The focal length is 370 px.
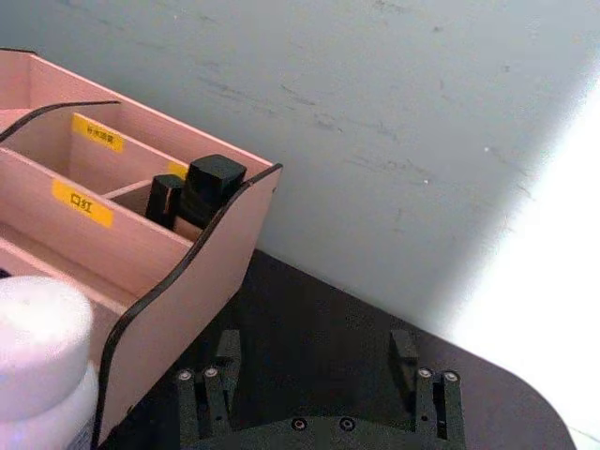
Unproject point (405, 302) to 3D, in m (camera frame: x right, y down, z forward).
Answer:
(0.128, 0.092, 0.437)

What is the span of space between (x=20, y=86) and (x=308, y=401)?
39.7cm

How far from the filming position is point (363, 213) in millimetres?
413

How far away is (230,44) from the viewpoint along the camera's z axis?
0.387m

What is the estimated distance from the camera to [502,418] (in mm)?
345

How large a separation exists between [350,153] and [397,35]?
119 millimetres

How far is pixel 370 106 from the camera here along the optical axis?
371mm

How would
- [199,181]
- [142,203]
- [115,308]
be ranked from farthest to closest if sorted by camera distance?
[142,203], [199,181], [115,308]

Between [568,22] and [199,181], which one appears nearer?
[199,181]

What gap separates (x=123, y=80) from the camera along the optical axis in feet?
1.438

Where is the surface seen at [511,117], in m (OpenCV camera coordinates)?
(0.199, -0.100, 0.341)

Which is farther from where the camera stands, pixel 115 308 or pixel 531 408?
pixel 531 408

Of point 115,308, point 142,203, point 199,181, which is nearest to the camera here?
point 115,308

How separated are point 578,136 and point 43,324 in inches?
16.26

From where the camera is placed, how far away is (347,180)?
0.404 metres

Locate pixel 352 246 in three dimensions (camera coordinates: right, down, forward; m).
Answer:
(0.063, 0.024, 0.431)

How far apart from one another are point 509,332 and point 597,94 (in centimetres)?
25.4

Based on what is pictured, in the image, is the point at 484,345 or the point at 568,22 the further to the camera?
the point at 484,345

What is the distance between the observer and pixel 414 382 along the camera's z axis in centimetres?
13.3

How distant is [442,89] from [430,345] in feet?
0.875

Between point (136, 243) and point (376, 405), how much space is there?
23.2cm

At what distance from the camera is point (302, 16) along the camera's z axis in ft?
1.175

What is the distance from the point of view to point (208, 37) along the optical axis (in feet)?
1.284
